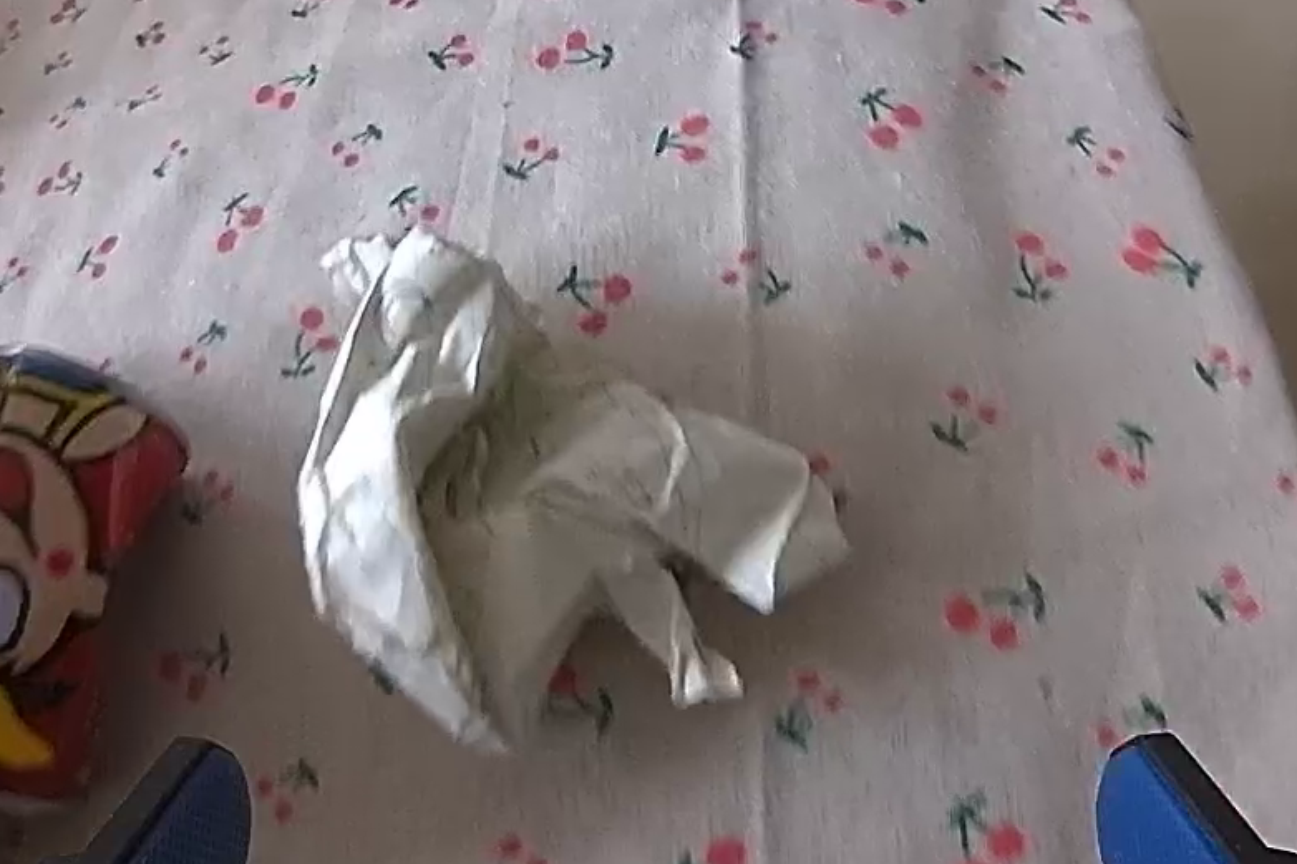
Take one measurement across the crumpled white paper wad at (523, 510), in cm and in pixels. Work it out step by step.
True size ~ 6.4 cm
Endpoints: (405, 698), (612, 372)
Size in pixels = sqrt((612 - 405)**2 + (698 - 372)**2) = 386 px
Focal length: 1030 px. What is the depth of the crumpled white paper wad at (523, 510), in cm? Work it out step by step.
Distance from the camera = focal length * true size / size in pixels = 1030 * 6.4 / 386 = 17.1 cm
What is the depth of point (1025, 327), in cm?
19.7
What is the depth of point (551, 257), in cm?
21.4
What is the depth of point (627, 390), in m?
0.172
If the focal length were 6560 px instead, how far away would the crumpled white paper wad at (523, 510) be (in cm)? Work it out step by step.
Distance from the camera = focal length * true size / size in pixels = 6560 * 6.4 / 386 = 108.8 cm
